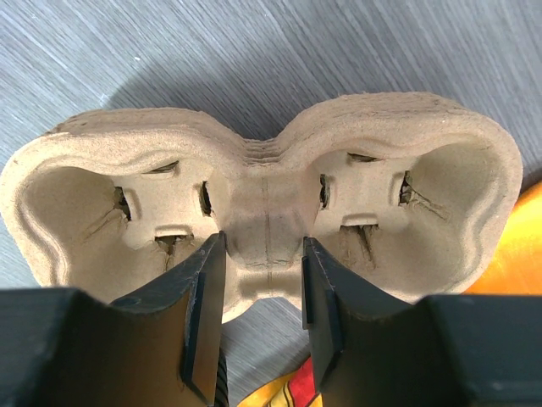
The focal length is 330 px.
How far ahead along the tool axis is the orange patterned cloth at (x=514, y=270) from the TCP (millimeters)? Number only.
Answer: 30
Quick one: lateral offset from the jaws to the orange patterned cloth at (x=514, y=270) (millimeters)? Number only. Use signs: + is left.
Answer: -173
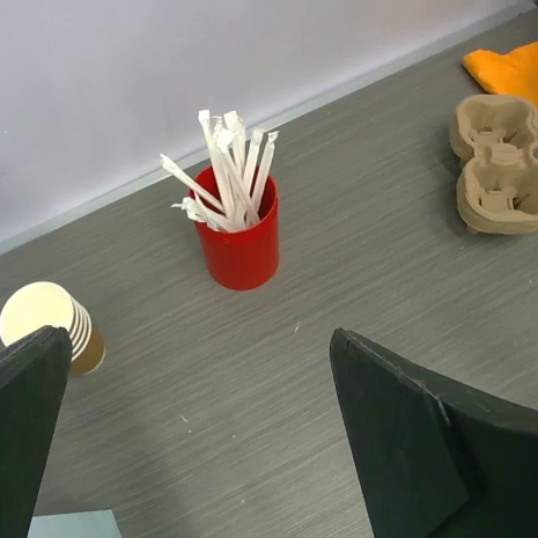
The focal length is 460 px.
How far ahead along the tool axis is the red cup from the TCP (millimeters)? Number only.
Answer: 298
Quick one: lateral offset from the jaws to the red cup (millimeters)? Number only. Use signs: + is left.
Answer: -48
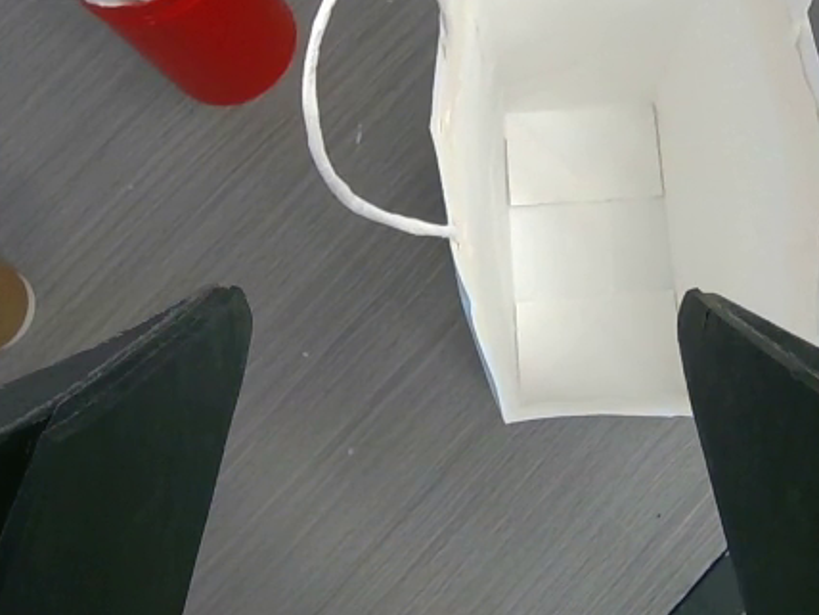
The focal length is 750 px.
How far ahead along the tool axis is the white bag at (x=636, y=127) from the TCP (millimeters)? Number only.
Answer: 309
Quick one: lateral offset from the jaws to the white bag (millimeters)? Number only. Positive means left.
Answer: -120
